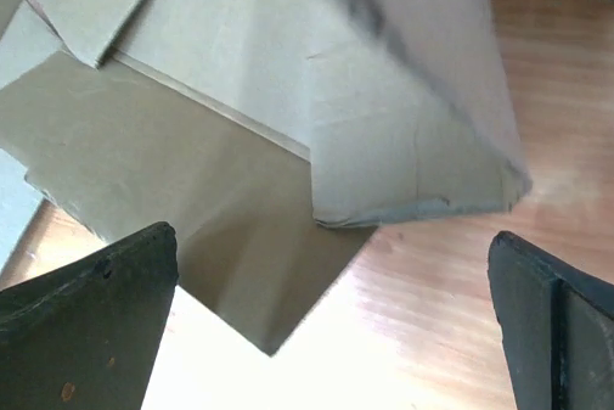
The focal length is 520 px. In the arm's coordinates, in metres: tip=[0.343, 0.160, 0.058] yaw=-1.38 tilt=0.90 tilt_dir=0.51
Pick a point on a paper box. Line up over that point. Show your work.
Paper box: pixel (197, 56)
Where the gripper would land: (338, 235)
Offset right in the picture ≈ -0.068 m
Offset up in the picture ≈ 0.062 m
Picture right, in the arm's axes = (cos(yaw), sin(yaw)) = (cos(-1.38), sin(-1.38)) = (0.190, -0.982)
Picture up, in the arm's axes = (-sin(yaw), cos(yaw)) = (0.982, 0.190)
Move = offset right × picture right + offset up × picture up = -0.068 × (0.190, -0.982) + 0.062 × (0.982, 0.190) = (0.048, 0.079) m
Target = tip + move = (0.343, 0.160) + (0.048, 0.079) = (0.391, 0.239) m
Length of the move = √(0.048² + 0.079²) = 0.092 m
Lined up already (within 0.02 m)? 0.092 ≥ 0.02, so no
